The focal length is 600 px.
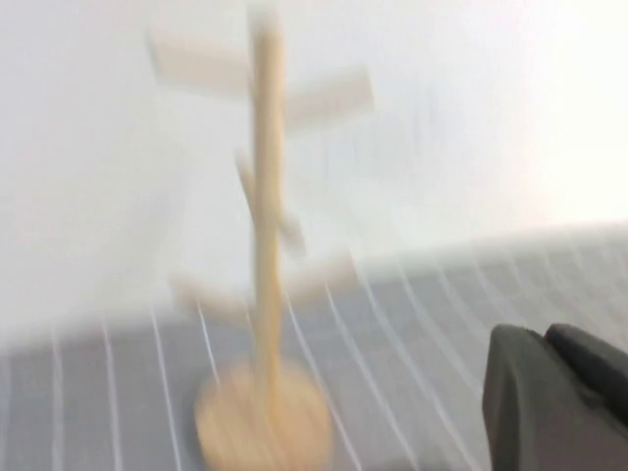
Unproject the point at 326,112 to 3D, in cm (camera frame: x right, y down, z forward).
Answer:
(0.9, -11.9, 54.8)

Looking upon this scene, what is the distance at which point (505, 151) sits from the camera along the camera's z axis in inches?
25.07

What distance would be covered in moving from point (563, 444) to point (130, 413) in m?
0.47

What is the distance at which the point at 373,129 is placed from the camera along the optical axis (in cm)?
58.3

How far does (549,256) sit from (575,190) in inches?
3.54

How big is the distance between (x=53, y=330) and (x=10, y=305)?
46 mm

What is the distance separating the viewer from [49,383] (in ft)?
1.75

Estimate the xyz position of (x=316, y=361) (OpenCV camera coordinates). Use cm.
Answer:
(0.0, 11.0, 54.4)

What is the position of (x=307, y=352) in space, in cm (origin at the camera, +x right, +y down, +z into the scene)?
(-0.8, 10.4, 55.4)

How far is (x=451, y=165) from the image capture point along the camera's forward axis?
62.8cm

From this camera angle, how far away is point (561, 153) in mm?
660

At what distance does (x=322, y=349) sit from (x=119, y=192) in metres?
0.23

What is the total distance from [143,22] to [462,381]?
0.40m

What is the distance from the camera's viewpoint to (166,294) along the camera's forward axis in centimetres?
61.2

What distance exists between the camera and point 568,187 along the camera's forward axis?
0.69 meters

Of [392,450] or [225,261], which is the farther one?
[225,261]

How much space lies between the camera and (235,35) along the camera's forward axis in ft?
1.65

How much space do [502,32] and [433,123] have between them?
0.10 m

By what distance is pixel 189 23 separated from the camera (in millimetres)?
487
